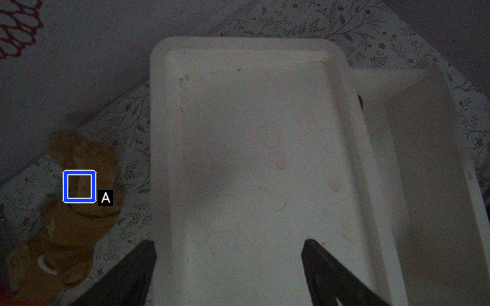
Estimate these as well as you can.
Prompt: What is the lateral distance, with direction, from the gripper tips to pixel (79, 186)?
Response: left: 10.9 in

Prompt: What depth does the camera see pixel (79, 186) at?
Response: approx. 12.1 in

